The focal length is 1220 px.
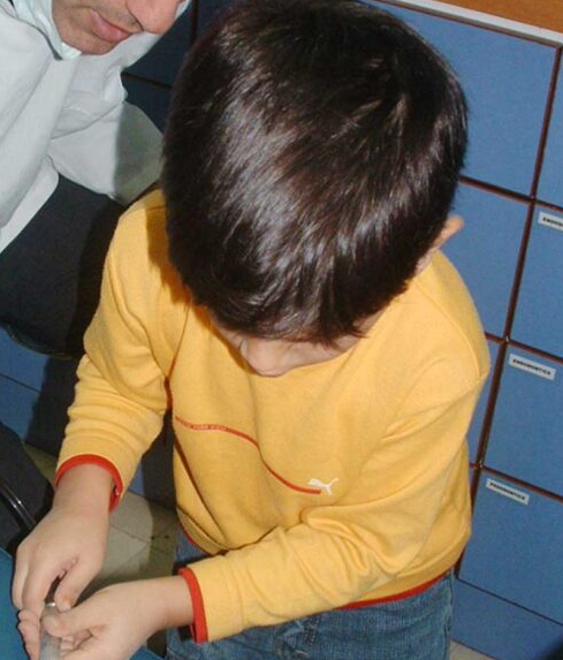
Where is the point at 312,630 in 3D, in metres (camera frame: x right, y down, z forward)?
(0.03, 0.27, 1.10)

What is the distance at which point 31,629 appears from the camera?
0.80m

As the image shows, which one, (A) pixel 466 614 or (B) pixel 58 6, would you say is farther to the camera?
(A) pixel 466 614

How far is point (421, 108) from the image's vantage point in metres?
0.77

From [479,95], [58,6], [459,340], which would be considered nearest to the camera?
[459,340]

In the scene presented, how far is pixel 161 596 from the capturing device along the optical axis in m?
0.90

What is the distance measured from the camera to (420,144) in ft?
2.51

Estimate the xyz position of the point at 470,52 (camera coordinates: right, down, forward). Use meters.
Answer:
(0.20, -0.30, 1.32)

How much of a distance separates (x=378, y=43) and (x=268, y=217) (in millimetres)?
141

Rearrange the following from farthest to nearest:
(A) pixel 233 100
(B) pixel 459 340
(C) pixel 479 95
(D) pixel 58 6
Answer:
(C) pixel 479 95 > (D) pixel 58 6 > (B) pixel 459 340 > (A) pixel 233 100

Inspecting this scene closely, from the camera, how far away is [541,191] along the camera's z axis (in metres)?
1.37

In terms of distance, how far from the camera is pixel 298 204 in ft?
2.41

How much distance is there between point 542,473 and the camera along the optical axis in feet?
5.06

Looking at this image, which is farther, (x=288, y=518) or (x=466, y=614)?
(x=466, y=614)

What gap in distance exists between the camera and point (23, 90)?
4.03 feet

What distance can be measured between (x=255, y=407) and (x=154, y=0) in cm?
36

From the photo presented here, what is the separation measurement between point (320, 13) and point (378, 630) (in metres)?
0.56

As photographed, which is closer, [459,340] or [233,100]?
[233,100]

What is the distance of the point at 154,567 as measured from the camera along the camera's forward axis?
179cm

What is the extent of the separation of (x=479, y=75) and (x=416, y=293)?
0.50m

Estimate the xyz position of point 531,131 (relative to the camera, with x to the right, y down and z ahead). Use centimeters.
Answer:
(27, -22, 133)

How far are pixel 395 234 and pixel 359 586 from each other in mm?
313

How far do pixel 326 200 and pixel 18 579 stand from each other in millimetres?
341
